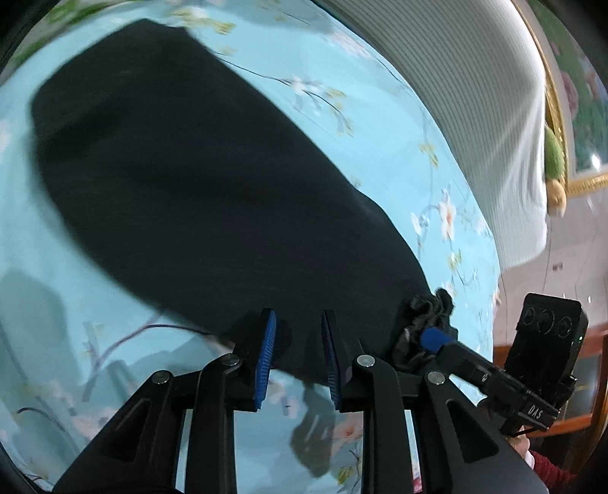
| the floral bed sheet @ [380, 113] range from camera (centimeters) | 29.9 |
| the point at [219, 351] camera range (centimeters) | 12.6 |
| measured depth of the point at [103, 184] (centimeters) | 9.4 |
